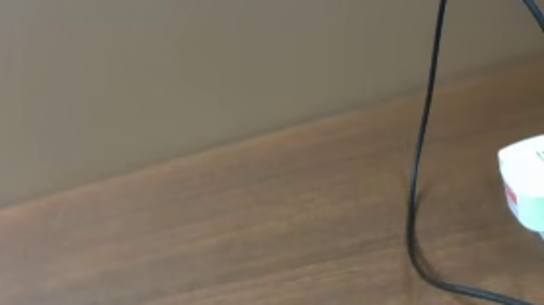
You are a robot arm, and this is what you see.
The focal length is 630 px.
What's the camera depth reading for point (x=342, y=168)?
0.528 m.

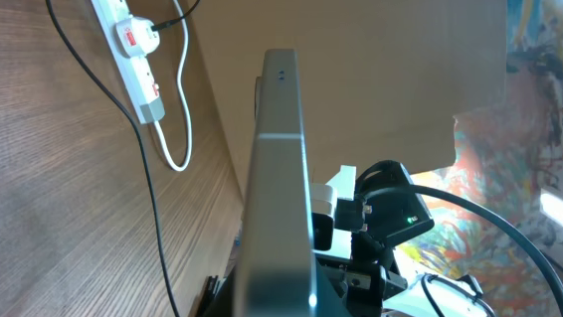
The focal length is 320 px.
What's the camera depth reading for point (x=369, y=78)?
0.866 m.

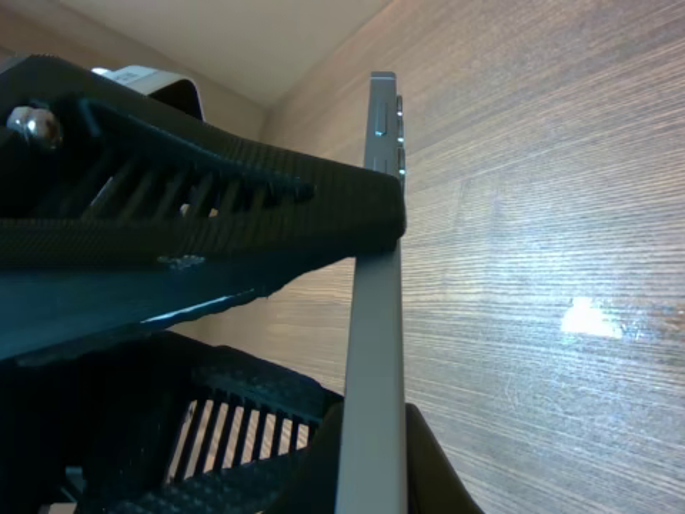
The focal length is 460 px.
What's the camera depth reading for point (x=203, y=92)?
0.857 m.

